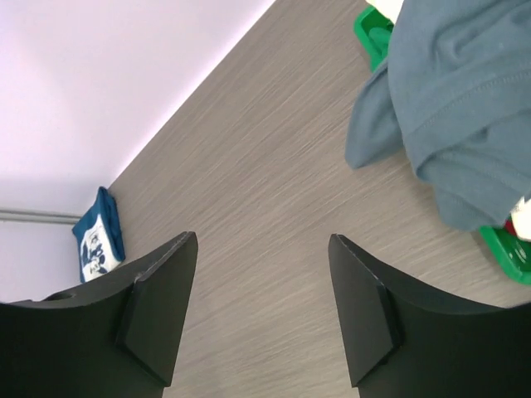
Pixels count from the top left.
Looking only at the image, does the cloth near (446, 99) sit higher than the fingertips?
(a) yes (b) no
a
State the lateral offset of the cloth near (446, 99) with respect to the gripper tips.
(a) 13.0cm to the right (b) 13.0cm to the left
a
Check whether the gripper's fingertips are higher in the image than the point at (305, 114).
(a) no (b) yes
a
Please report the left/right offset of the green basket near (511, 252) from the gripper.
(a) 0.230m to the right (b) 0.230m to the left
a
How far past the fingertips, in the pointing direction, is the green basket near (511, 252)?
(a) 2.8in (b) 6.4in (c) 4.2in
a
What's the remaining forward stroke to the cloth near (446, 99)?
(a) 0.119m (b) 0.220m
a
